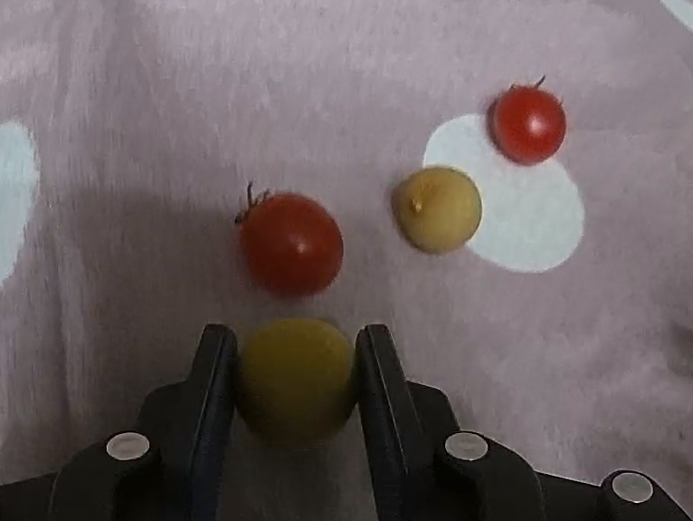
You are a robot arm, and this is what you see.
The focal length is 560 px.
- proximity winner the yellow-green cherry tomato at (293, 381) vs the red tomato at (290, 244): the yellow-green cherry tomato
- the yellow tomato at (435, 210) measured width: 2.8 cm
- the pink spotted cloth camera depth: 16.7 cm
